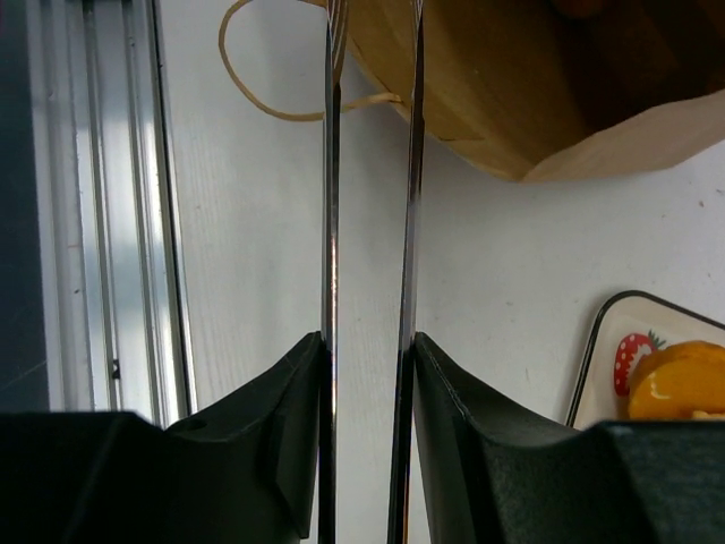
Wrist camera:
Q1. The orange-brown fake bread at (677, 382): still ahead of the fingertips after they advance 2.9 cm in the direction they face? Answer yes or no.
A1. Yes

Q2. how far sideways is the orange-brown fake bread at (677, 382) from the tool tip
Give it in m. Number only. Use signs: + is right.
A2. 0.228

